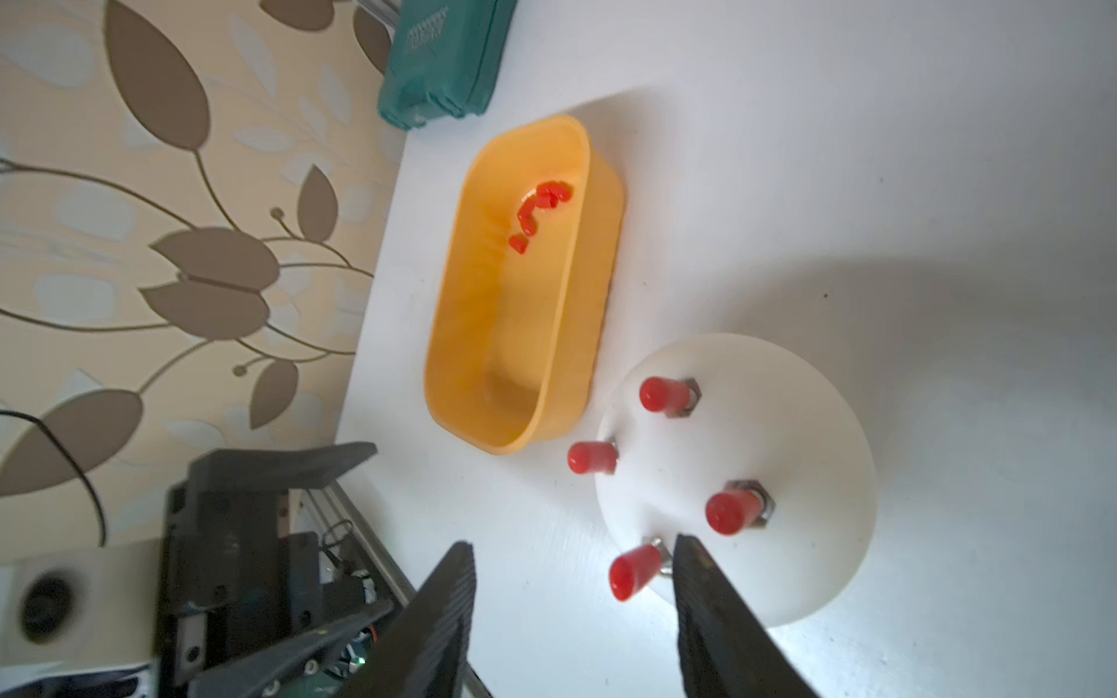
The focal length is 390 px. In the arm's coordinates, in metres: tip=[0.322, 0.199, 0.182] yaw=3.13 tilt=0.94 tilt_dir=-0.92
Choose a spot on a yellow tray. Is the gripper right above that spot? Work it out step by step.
Yellow tray: pixel (521, 309)
Where the gripper would land: (678, 526)
Gap right in the image ≈ -0.211 m
Gap up in the image ≈ 0.147 m
Image right, in the arm's axes = (cos(yaw), sin(yaw)) = (cos(3.13), sin(3.13)) = (-1.000, 0.012)
Image up, in the arm's axes = (-sin(yaw), cos(yaw)) = (-0.012, -1.000)
Move = gap right * image right + gap up * image up = -0.211 * (-1.000, 0.012) + 0.147 * (-0.012, -1.000) = (0.209, -0.150) m
Goal = tip + move = (0.322, 0.199) + (0.209, -0.150) = (0.531, 0.049) m
Distance to move = sqrt(0.209^2 + (-0.150)^2) = 0.257 m
Lined up (within 0.02 m)? 0.257 >= 0.02, so no
